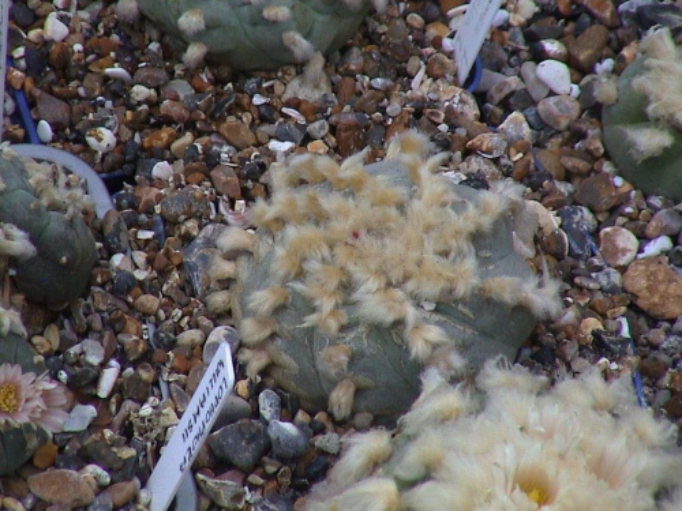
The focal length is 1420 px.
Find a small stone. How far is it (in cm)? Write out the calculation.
Pixel: (240, 443)
Opposite edges: (210, 447), (269, 439)
Size in the image = √((269 - 210)² + (447 - 439)²) = 60 px
True size ≈ 1.8 cm
Distance from the camera = focal length × true size / size in the image = 1420 × 1.8 / 60 = 42.6 cm
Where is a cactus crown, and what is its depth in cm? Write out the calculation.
Pixel: (377, 274)
Opposite edges: (210, 301), (551, 282)
Size in the image = √((551 - 210)² + (301 - 282)²) = 342 px
True size ≈ 10.0 cm
Distance from the camera = focal length × true size / size in the image = 1420 × 10.0 / 342 = 41.5 cm
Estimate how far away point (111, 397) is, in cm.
42.9
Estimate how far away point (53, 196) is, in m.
0.425
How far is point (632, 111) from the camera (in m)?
0.508
